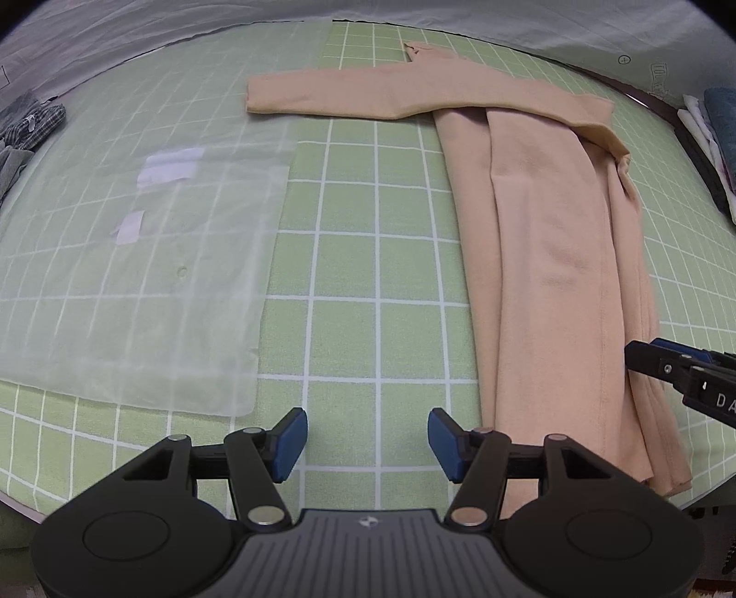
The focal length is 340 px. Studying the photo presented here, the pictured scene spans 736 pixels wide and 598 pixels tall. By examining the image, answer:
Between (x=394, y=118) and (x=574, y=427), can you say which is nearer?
(x=574, y=427)

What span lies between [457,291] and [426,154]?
12.7cm

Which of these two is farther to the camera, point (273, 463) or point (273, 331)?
point (273, 331)

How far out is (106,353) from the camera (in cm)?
17.1

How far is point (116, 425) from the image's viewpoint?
0.158 m

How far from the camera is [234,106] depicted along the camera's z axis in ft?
0.851

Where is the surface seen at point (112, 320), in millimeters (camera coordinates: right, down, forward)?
(-165, -10, 179)

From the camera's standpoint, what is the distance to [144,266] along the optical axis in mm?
193

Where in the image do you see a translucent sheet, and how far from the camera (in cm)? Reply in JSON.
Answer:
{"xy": [138, 295], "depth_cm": 18.6}

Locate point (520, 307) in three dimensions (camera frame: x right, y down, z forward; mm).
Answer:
(90, -16, 188)

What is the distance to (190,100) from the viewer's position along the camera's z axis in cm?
26.4

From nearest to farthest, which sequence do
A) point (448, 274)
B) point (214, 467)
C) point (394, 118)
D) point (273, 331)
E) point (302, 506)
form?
point (214, 467) < point (302, 506) < point (273, 331) < point (448, 274) < point (394, 118)

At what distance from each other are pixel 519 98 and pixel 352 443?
0.320 meters

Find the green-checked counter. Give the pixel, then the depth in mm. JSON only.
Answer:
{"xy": [377, 267], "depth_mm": 206}

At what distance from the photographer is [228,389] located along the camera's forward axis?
0.548 feet

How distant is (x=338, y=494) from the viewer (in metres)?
0.160

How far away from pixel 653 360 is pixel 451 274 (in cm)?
14.3

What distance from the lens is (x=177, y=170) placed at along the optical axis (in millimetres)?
225

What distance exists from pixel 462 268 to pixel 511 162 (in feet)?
0.361
